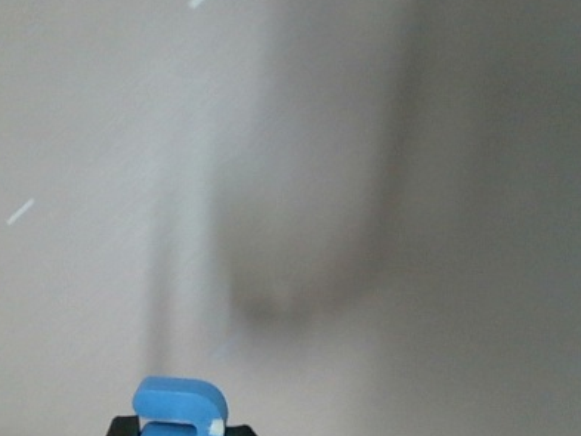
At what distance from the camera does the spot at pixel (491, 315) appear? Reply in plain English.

About 0.214 m.

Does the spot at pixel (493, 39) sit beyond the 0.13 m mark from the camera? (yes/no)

Yes

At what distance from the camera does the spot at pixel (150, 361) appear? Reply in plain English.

I'd say 0.223 m.

